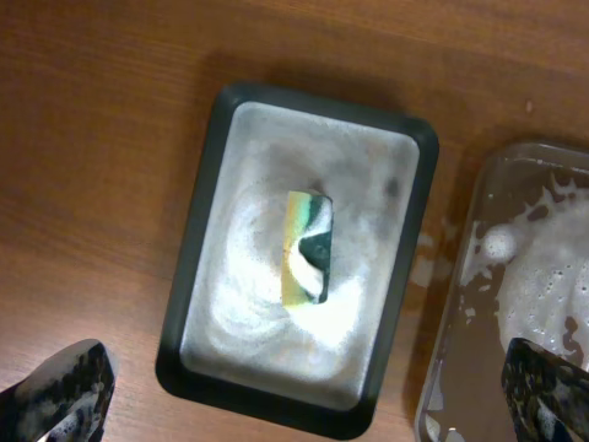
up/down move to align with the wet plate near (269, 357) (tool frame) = down 199mm
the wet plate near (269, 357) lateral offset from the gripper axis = left 37mm
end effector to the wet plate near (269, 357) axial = 201mm
